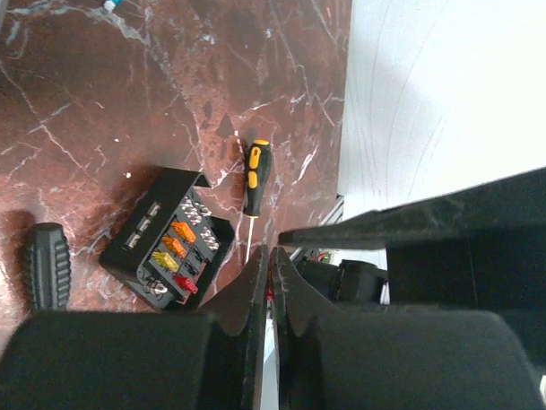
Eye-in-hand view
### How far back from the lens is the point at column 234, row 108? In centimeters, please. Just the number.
33.7

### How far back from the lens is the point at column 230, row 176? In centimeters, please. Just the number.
35.2

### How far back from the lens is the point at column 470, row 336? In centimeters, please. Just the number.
3.2

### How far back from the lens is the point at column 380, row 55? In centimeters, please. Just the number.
69.0

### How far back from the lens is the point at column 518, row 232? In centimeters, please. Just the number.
13.3

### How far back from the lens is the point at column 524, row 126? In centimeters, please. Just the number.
64.8

